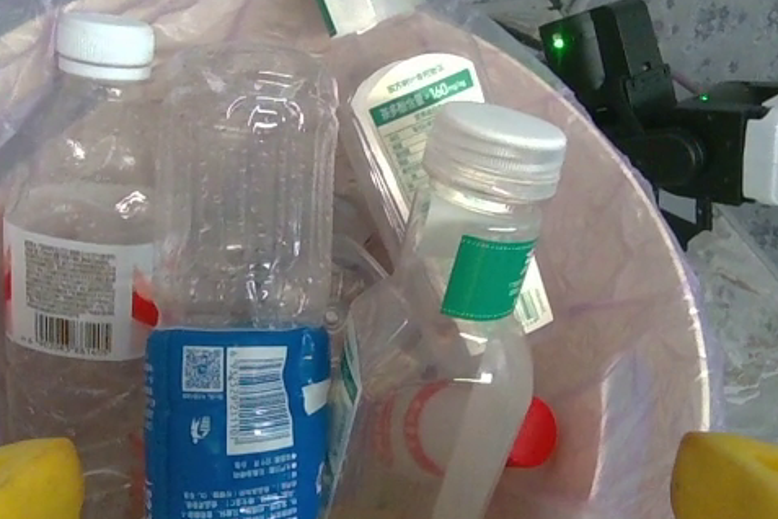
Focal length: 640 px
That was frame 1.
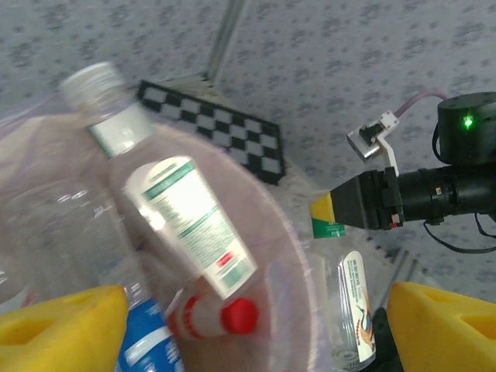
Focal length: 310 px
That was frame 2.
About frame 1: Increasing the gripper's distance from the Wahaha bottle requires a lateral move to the right.
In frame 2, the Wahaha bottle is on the left.
